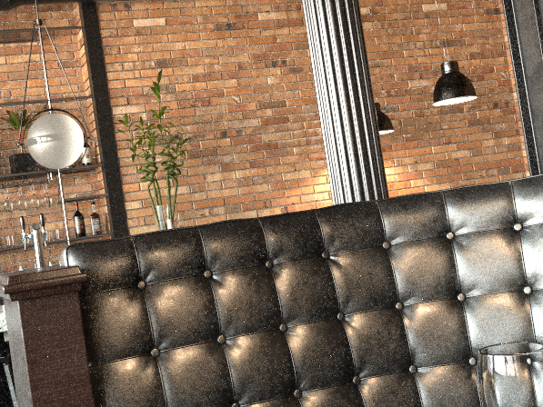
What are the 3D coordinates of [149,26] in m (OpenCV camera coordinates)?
(-1.03, -1.50, 6.76)

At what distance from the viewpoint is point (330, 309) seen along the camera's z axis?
2.22 m

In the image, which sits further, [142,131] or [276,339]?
[142,131]

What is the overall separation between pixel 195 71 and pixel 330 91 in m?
4.18

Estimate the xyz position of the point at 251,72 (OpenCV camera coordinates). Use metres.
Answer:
(-0.18, -1.16, 7.09)

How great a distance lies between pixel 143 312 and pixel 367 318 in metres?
0.62

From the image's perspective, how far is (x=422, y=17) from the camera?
25.6ft

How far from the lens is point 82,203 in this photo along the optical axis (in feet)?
22.3

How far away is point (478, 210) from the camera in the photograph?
7.51 feet

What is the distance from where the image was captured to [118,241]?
2.07m

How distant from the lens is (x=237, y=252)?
2.16m

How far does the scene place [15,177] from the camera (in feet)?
21.5

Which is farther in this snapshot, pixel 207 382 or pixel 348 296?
pixel 348 296

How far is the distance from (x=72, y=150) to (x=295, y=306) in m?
2.88

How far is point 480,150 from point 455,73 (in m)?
2.79

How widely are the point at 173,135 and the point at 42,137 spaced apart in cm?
221

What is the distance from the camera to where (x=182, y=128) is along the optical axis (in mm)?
6436

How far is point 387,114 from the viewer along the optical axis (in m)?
7.60

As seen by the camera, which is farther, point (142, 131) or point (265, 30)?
point (265, 30)

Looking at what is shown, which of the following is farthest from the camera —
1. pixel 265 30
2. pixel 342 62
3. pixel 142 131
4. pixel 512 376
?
pixel 265 30

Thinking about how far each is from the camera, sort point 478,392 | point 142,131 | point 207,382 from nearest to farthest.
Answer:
1. point 207,382
2. point 478,392
3. point 142,131

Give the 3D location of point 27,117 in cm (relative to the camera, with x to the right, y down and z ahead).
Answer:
(-198, -70, 644)

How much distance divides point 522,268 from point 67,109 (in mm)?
5283
